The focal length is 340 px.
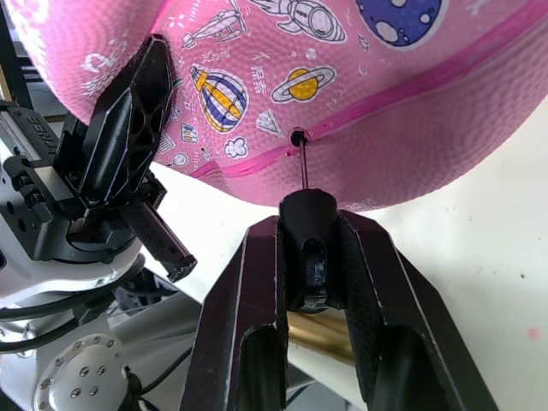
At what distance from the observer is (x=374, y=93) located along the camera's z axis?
3.73 inches

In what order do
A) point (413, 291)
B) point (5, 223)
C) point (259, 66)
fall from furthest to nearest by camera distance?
point (5, 223) > point (259, 66) > point (413, 291)

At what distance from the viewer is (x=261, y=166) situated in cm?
12.4

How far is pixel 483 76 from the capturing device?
74mm

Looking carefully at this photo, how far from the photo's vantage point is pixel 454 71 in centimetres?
7.6

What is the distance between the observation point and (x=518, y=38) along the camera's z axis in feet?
0.221

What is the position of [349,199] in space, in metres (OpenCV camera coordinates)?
(0.027, -0.001, 0.120)

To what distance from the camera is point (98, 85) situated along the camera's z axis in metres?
0.110

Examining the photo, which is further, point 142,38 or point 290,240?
point 142,38

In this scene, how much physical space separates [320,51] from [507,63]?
4.7cm

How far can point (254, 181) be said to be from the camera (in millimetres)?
131

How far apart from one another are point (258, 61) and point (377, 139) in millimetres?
45

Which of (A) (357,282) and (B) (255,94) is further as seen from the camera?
(B) (255,94)

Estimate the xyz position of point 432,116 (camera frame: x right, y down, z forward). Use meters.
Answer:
(0.042, -0.023, 0.088)

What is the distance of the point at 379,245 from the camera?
0.073 meters

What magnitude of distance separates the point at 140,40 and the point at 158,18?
0.011 metres

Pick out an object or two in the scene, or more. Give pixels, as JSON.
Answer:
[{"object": "needle", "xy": [301, 167]}]

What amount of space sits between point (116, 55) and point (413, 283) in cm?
10.5
